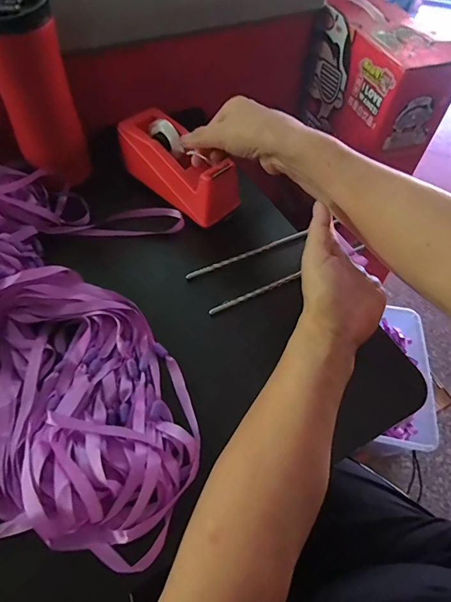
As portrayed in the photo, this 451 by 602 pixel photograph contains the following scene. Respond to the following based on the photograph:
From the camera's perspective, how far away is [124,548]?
0.272 metres

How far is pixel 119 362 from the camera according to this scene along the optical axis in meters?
0.341

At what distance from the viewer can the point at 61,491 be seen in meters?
0.254

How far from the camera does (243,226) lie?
1.808 ft

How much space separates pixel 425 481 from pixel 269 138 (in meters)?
1.060

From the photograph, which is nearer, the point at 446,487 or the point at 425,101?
the point at 425,101

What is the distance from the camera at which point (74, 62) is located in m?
0.492

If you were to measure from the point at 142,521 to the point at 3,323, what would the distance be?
0.202m

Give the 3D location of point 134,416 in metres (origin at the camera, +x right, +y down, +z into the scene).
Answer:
(-0.071, 0.090, 0.308)

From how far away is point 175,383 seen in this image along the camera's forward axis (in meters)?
0.339

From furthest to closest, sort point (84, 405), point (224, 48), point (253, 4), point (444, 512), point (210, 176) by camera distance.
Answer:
1. point (444, 512)
2. point (224, 48)
3. point (253, 4)
4. point (210, 176)
5. point (84, 405)

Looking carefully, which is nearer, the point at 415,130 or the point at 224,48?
the point at 415,130

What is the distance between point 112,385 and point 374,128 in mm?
475

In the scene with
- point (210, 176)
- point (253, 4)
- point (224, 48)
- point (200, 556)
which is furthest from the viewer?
point (224, 48)

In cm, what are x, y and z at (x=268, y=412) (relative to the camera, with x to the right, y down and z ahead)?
(3.0, 7.9, 27.8)

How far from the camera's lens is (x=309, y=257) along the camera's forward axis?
323 mm

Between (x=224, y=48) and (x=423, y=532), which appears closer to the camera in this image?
(x=423, y=532)

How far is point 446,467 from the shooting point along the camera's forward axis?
1.072m

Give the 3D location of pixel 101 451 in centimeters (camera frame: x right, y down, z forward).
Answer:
(-8.8, 10.7, 27.8)

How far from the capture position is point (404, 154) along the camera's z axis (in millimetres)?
578

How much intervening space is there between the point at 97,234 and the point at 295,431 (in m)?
0.314

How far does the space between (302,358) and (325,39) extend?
53.0cm

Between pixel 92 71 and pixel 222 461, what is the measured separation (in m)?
0.520
